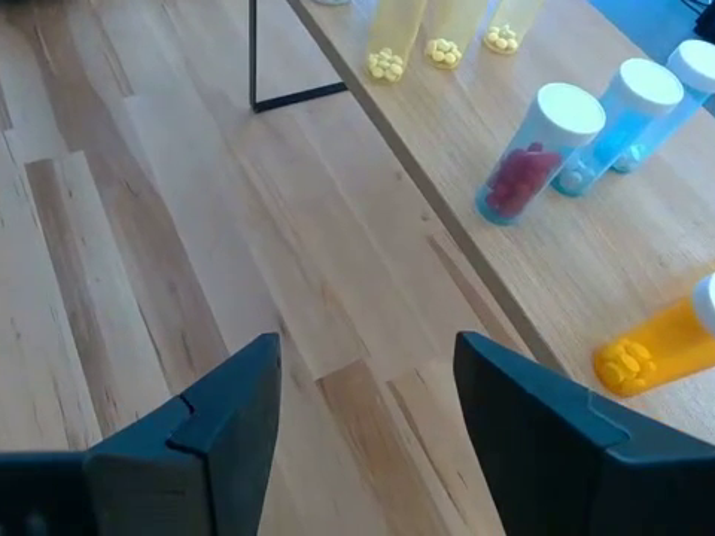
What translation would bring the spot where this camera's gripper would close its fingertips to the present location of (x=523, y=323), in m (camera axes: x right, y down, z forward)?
(0.065, 0.005, 0.098)

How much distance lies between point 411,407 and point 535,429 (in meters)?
0.262

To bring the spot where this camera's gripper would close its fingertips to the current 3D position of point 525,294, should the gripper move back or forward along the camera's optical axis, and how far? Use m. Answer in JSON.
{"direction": "forward", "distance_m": 0.100}

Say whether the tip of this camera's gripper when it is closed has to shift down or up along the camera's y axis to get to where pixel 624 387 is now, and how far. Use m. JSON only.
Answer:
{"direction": "down", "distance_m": 0.028}

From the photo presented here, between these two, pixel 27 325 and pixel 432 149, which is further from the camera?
pixel 27 325

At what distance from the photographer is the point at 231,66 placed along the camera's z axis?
1.486 ft

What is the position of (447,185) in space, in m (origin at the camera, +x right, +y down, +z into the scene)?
(0.043, -0.039, 0.232)

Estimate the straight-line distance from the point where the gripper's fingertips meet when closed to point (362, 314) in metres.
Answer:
0.244

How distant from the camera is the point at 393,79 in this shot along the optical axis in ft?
0.854

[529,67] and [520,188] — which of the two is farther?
[529,67]

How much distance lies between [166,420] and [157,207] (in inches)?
13.06

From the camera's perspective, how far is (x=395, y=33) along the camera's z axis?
24.5cm

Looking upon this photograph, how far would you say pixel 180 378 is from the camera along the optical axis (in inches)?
12.00

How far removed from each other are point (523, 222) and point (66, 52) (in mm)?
430

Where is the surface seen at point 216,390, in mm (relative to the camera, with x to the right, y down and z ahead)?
(-22, 19, 74)

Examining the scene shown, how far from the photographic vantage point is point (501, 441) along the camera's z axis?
8.5 centimetres

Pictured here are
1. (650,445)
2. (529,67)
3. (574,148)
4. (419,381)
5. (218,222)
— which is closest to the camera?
(650,445)

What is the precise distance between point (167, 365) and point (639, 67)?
0.976ft

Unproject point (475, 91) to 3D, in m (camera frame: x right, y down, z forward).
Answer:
(0.065, -0.098, 0.271)

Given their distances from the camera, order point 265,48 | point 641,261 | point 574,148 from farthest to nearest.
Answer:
point 265,48, point 641,261, point 574,148

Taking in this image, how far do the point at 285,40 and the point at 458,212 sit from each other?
0.351 m

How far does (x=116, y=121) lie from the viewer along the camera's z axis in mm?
395

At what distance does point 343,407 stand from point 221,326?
3.90 inches

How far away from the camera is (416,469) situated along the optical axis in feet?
1.008

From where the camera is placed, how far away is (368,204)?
1.323ft

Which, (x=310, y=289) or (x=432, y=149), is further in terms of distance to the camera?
(x=310, y=289)

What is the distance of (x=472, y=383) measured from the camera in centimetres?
9.6
